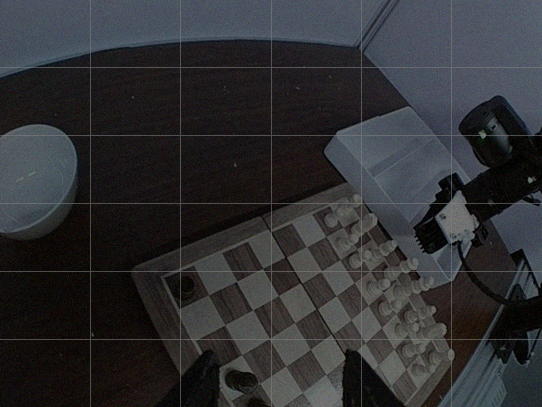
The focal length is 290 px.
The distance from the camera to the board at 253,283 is 269 millimetres.
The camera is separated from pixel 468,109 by 576 millimetres.
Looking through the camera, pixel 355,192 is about 378 millimetres away.
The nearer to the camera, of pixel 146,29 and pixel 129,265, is pixel 129,265.
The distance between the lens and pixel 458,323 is 362 millimetres.
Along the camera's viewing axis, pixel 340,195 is 364 millimetres out.
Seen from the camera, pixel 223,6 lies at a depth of 468 millimetres.
